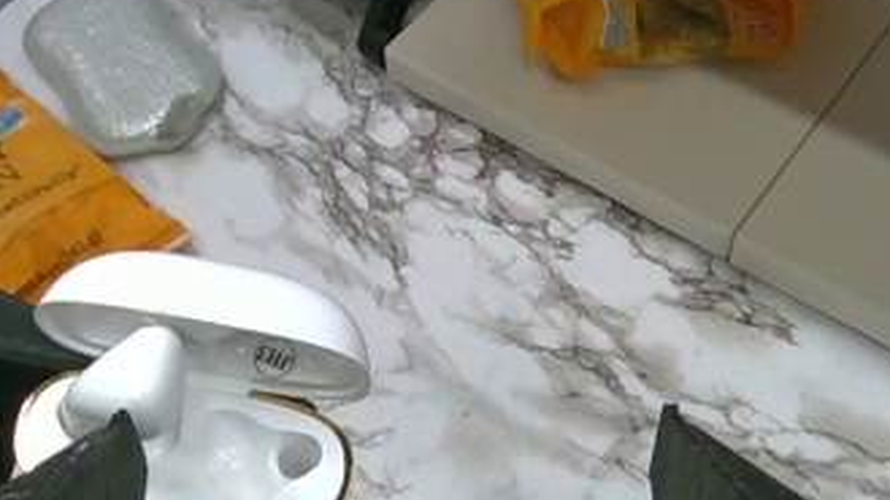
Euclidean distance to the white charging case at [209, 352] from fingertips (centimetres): 3.8
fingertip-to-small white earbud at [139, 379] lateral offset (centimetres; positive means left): +3.8
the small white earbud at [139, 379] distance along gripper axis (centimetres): 1.3
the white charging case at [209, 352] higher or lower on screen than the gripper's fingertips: higher
